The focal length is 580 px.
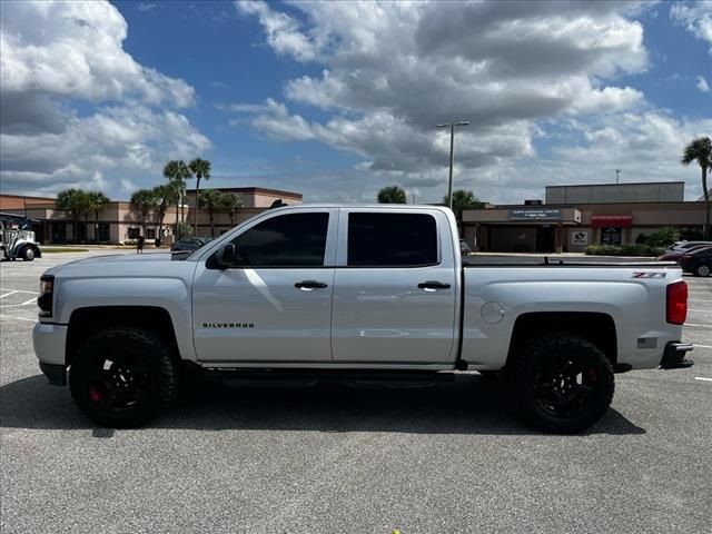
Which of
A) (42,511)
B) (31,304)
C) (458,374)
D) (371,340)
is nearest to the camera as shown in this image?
(42,511)

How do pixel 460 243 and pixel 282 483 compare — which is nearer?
pixel 282 483

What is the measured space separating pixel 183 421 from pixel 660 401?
15.3 ft

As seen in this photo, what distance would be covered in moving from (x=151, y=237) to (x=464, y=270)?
258 ft

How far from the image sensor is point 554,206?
58.7 meters

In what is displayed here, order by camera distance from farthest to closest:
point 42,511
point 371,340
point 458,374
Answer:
point 458,374 → point 371,340 → point 42,511

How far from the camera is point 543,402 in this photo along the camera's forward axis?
15.9 ft

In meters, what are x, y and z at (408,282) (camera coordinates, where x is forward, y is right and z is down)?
(4.71, 0.43, 0.12)

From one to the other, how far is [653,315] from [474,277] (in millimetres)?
1497

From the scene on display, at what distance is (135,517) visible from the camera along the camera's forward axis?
11.0ft

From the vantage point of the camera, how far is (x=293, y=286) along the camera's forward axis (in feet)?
15.5

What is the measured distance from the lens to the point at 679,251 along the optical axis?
27297mm

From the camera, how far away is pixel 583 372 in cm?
475

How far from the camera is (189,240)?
113ft

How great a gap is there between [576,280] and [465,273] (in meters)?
0.91

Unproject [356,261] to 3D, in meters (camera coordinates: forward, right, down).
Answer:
(4.82, 0.00, -0.04)

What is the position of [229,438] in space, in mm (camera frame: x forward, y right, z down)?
(4625, -1010, 1375)

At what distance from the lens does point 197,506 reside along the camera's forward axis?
11.5 ft

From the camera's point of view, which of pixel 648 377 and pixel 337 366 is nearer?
pixel 337 366

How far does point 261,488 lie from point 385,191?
2967 inches

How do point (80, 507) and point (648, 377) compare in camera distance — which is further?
point (648, 377)

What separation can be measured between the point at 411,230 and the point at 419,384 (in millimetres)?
1285

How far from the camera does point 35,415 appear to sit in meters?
5.18
